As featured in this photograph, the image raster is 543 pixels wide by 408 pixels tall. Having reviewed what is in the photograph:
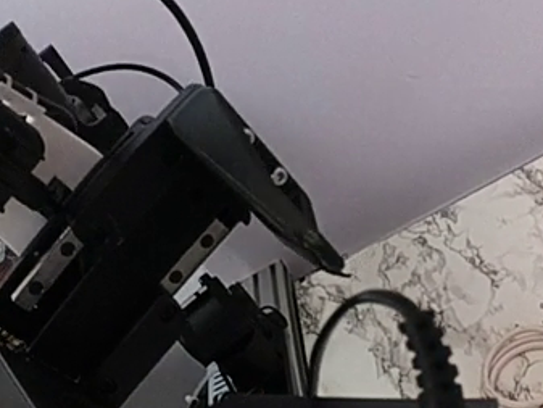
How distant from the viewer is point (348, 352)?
597 mm

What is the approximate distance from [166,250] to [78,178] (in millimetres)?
46

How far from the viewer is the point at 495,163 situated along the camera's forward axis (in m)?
0.774

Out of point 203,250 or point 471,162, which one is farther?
point 471,162

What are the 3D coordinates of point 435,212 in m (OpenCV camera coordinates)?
(0.218, 0.009, 0.718)

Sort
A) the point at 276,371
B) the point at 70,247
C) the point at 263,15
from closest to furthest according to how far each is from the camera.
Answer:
the point at 70,247 < the point at 276,371 < the point at 263,15

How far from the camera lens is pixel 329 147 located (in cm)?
74.9

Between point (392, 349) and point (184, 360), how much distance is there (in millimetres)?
321

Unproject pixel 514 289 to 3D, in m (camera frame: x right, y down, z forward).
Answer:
(0.251, 0.085, 0.533)

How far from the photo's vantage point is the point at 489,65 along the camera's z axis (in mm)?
712

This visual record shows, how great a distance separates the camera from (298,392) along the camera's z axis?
58.5 centimetres

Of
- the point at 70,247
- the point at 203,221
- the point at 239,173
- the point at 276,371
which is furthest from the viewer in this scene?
the point at 276,371

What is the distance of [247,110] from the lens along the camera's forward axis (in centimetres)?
72.1

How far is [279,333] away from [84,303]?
492 mm

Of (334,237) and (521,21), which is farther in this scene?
(334,237)

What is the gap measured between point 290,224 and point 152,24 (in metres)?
0.579

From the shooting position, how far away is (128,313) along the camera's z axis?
217mm

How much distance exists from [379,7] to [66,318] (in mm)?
594

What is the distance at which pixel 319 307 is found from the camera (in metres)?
0.693

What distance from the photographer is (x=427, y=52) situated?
2.300 ft

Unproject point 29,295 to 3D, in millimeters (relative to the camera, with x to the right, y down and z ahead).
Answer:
(-94, 33, 199)

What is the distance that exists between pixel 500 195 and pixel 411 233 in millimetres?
126
